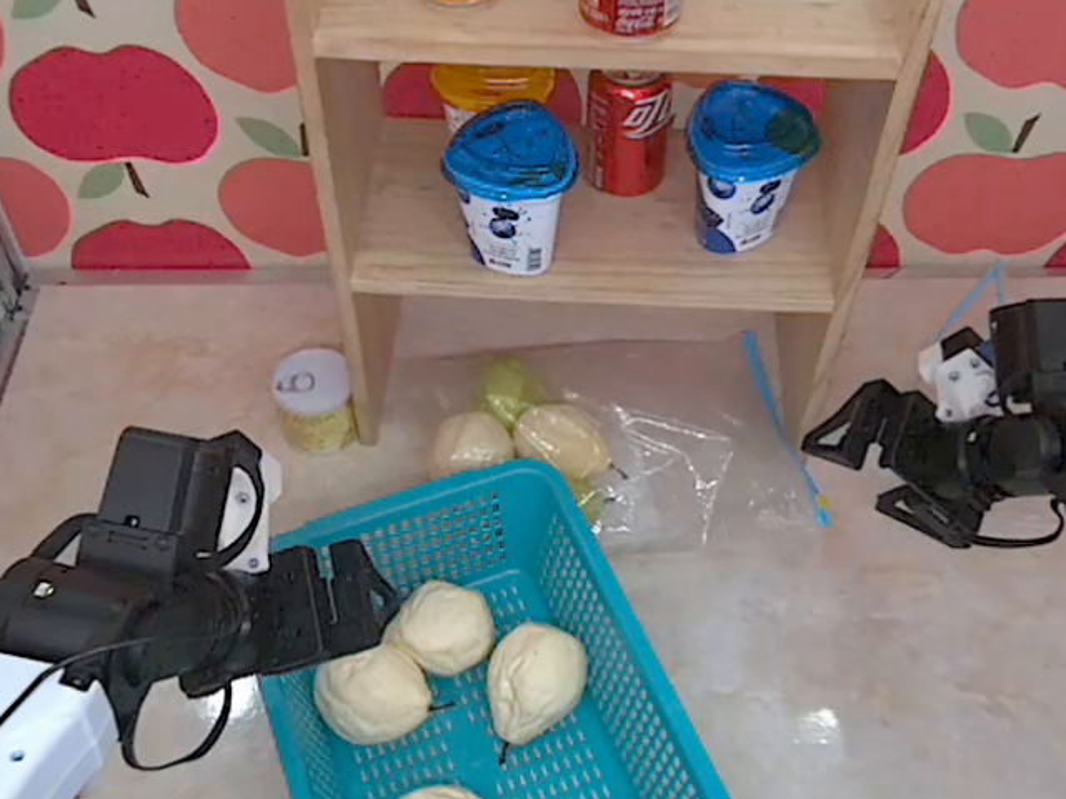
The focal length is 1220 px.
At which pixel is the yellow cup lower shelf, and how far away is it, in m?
(462, 90), 0.932 m
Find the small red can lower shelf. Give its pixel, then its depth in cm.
(625, 117), 92.2 cm
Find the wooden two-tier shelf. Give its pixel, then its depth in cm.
(633, 257), 95.5 cm
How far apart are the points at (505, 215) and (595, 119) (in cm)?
11.8
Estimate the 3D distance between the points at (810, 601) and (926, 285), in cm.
40.8
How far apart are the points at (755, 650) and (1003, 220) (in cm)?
54.4
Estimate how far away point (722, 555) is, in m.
1.022
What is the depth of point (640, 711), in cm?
86.3
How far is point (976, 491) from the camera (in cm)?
83.3
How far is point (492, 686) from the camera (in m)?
0.908
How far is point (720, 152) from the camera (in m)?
0.877
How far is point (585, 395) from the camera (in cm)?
112.8
